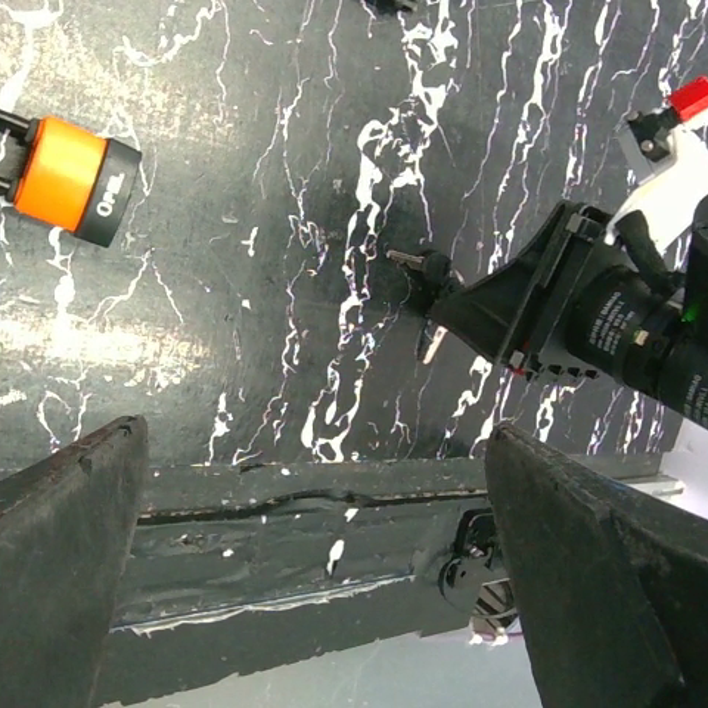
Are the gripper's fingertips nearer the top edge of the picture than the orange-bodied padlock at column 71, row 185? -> No.
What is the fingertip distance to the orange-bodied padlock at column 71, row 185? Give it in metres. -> 0.182 m.
